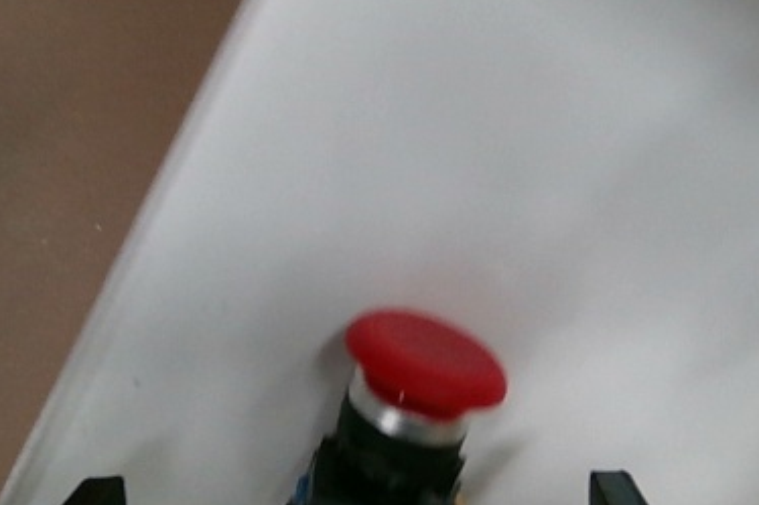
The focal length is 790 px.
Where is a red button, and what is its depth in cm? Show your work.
Location: (423, 368)
Endpoints: (345, 337), (504, 393)
Apparent size = √((504 − 345)² + (393 − 337)²) = 169 px
True size ≈ 4.1 cm
Depth = focal length × true size ÷ apparent size = 790 × 4.1 ÷ 169 = 19.2 cm
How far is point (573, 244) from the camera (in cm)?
20.3
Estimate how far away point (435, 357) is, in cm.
18.8
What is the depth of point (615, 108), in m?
0.200
